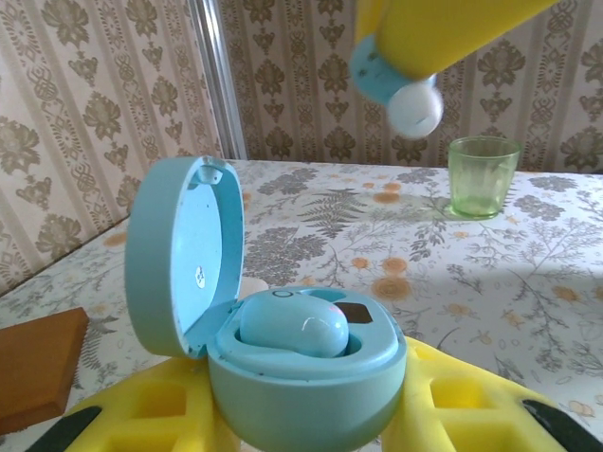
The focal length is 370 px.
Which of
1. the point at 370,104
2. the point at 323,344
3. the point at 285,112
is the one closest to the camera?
the point at 323,344

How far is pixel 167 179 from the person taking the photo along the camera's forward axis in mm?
63

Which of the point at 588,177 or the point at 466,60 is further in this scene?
the point at 466,60

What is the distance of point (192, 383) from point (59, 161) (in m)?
0.569

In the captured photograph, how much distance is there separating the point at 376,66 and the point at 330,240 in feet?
1.312

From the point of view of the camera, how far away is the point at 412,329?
333 mm

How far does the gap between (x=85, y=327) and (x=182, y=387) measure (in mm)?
383

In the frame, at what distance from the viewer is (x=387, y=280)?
0.398 meters

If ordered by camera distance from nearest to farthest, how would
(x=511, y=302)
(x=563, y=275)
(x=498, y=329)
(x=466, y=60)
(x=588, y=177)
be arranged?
(x=498, y=329)
(x=511, y=302)
(x=563, y=275)
(x=588, y=177)
(x=466, y=60)

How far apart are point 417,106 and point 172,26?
29.03 inches

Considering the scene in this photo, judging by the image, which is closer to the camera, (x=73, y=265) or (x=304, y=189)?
(x=73, y=265)

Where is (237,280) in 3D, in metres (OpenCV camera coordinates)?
(-0.018, 0.015, 0.104)

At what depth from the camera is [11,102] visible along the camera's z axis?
1.514 feet

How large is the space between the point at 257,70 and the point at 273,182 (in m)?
0.257

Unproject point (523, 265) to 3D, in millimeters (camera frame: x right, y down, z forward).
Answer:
(238, 43, 390)

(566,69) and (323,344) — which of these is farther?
(566,69)

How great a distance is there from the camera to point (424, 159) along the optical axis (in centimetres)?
70.7

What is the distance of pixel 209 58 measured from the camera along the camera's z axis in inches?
29.83

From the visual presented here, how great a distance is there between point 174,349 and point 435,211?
49.7 cm

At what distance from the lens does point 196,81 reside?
2.482 ft

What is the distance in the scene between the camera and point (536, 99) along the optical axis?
0.587 meters

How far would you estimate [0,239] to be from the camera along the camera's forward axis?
463mm

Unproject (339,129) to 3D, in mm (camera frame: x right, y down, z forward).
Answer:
(78, -196, 749)
